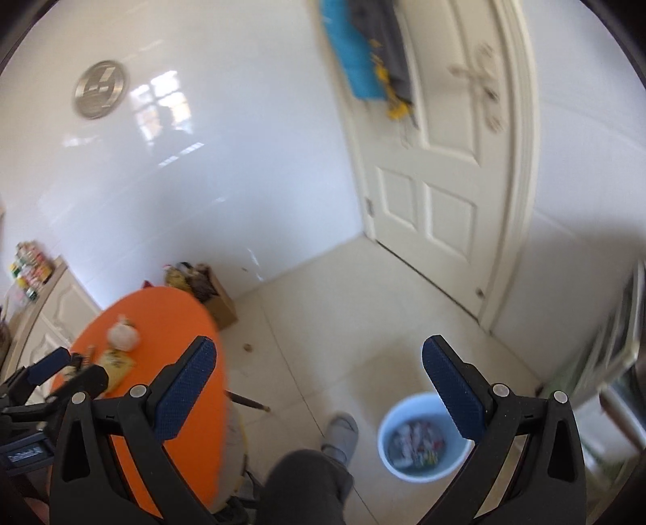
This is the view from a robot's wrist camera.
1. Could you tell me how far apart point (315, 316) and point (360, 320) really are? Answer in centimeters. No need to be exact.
Approximately 23 cm.
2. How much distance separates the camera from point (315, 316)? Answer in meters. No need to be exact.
That's 1.25 m.
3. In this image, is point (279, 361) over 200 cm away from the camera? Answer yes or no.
no
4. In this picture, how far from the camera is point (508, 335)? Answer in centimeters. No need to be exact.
It's about 78 cm away.
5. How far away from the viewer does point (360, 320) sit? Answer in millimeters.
It's roughly 1169 mm from the lens.
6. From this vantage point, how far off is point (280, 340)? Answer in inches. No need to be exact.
47 in, roughly.
